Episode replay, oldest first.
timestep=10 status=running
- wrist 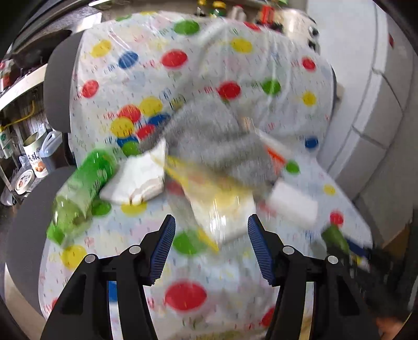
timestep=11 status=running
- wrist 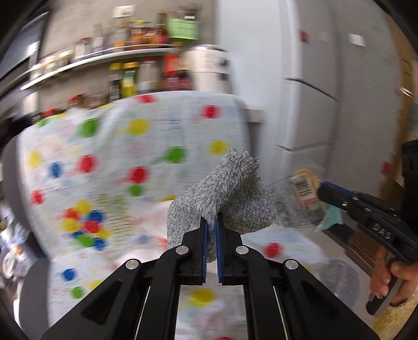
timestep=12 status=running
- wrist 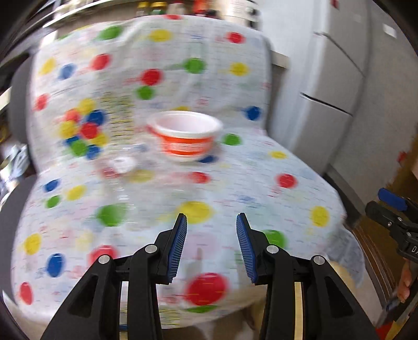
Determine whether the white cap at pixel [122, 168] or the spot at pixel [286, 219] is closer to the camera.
The spot at pixel [286, 219].
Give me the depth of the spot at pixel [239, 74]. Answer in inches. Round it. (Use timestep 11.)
26 inches.
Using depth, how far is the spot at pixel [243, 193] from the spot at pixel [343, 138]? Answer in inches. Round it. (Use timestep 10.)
22 inches.
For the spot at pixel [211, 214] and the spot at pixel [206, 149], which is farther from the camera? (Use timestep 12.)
The spot at pixel [206, 149].
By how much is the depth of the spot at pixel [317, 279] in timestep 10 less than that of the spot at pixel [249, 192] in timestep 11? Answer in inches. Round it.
3 inches.
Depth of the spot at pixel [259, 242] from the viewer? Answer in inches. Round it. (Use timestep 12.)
3 inches.
